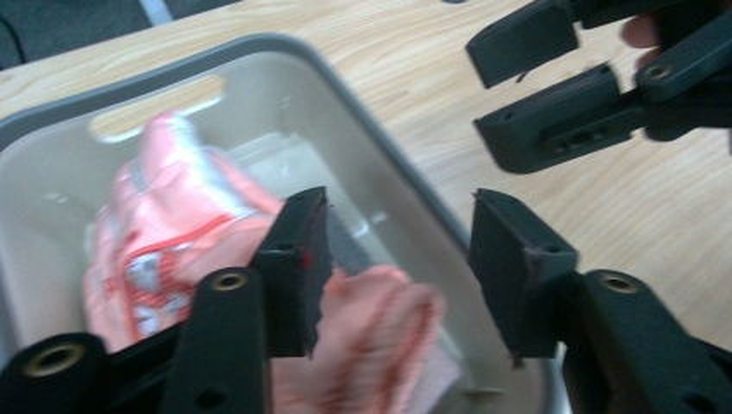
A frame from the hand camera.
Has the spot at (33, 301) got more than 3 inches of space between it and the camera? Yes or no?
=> Yes
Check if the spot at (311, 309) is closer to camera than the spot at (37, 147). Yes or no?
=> Yes
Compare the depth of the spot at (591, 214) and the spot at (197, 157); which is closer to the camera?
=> The spot at (197, 157)
